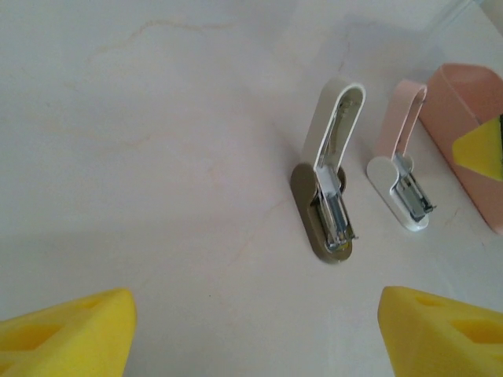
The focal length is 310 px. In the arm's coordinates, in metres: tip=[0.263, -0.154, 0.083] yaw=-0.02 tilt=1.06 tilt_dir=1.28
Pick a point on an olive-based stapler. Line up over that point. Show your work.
Olive-based stapler: at (326, 228)
Where the gripper would land: (196, 329)
Gap right in the image ≈ 0.073 m
Gap up in the image ≈ 0.059 m
Image right, in the arm's axes = (cos(yaw), sin(yaw)) = (cos(-0.02), sin(-0.02)) = (1.000, -0.020)
Image up, in the arm's axes = (-sin(yaw), cos(yaw)) = (0.020, 1.000)
Move = gap right × image right + gap up × image up = 0.073 × (1.000, -0.020) + 0.059 × (0.020, 1.000) = (0.074, 0.058) m
Target = tip + move = (0.263, -0.154) + (0.074, 0.058) = (0.337, -0.096) m
Length of the move = √(0.074² + 0.058²) = 0.094 m
Lined up already (within 0.02 m)? 0.094 ≥ 0.02, so no
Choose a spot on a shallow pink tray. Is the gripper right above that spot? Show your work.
Shallow pink tray: at (446, 106)
Where the gripper would land: (196, 329)
Gap right in the image ≈ 0.218 m
Gap up in the image ≈ 0.201 m
Image right, in the arm's axes = (cos(yaw), sin(yaw)) = (cos(-0.02), sin(-0.02)) = (1.000, -0.020)
Image up, in the arm's axes = (-sin(yaw), cos(yaw)) = (0.020, 1.000)
Move = gap right × image right + gap up × image up = 0.218 × (1.000, -0.020) + 0.201 × (0.020, 1.000) = (0.222, 0.197) m
Target = tip + move = (0.263, -0.154) + (0.222, 0.197) = (0.485, 0.043) m
Length of the move = √(0.222² + 0.197²) = 0.297 m
Lined up (within 0.02 m)? 0.297 ≥ 0.02, so no
